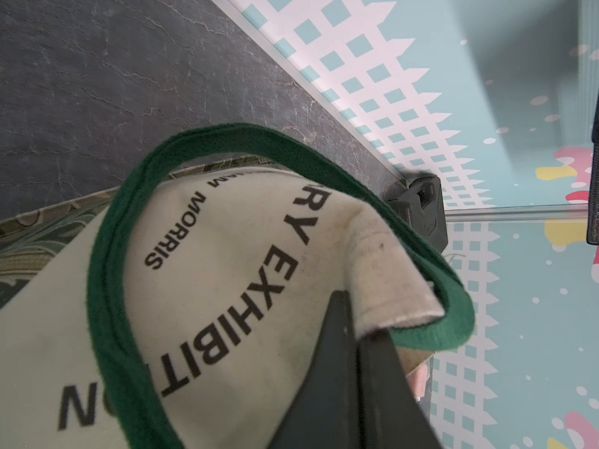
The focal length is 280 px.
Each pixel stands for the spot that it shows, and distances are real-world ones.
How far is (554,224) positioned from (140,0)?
3.278ft

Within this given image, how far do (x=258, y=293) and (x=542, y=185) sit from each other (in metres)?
0.83

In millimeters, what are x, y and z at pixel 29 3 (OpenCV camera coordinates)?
(-219, -167, 219)

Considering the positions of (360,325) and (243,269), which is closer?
(360,325)

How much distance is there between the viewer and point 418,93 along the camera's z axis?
466mm

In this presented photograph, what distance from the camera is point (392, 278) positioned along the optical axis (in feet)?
0.28

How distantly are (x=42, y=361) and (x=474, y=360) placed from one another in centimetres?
98.1

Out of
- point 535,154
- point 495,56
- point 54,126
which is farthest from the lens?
point 535,154

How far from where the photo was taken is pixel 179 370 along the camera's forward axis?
103 mm

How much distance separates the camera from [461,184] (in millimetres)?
720

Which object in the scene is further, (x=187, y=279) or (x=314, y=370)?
(x=187, y=279)

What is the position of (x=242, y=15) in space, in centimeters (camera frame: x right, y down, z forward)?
(-7.2, -24.4, 34.7)

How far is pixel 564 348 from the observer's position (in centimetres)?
70.3

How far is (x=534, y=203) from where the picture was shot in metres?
0.76

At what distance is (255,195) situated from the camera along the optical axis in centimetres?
12.9

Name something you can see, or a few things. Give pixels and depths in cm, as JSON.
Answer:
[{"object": "tote bag", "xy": [236, 245], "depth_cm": 12.4}]

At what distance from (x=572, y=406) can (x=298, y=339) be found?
3.079 feet

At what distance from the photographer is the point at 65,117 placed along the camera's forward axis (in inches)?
9.40
